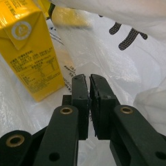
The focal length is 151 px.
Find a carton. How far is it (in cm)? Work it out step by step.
Location: (25, 44)
Endpoints: (0, 53), (49, 32)
Span in pixels = √((49 − 0)² + (53 − 32)²) = 53 px
Real span ≈ 4.0 cm
Distance from the camera = focal length × real span / span in pixels = 151 × 4.0 / 53 = 11.4 cm
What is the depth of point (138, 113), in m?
0.070
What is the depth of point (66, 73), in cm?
20.3
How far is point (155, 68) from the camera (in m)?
0.196
